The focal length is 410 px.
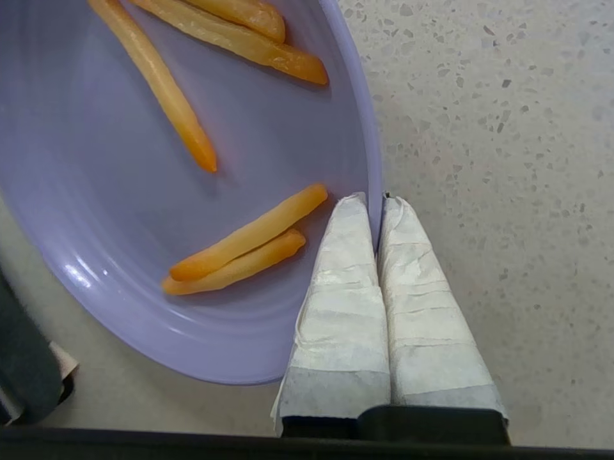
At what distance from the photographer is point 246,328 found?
19.4 centimetres

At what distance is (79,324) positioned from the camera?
27.7 centimetres

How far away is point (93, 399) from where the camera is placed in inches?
12.25

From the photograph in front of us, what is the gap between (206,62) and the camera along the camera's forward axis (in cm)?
17.9

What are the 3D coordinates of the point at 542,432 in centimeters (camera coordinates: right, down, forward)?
(14.2, 12.2, 23.9)

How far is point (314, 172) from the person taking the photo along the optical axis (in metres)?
0.173

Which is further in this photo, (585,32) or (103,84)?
(103,84)

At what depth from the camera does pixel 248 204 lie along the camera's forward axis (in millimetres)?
195

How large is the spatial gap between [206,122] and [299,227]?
6.3 centimetres

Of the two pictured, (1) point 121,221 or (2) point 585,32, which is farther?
(1) point 121,221

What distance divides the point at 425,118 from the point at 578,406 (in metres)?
0.189

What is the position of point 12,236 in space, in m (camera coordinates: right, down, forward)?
(-0.177, 0.004, 0.257)

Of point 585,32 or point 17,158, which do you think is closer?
point 585,32

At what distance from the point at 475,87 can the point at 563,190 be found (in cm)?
6.2

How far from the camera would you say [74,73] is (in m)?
0.200

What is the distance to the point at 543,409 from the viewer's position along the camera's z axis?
232 mm

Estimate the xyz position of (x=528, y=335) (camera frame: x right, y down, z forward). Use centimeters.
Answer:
(11.9, 5.7, 21.4)

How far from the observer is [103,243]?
0.216 meters

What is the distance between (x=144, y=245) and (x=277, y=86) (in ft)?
0.355

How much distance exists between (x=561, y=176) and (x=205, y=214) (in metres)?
0.167
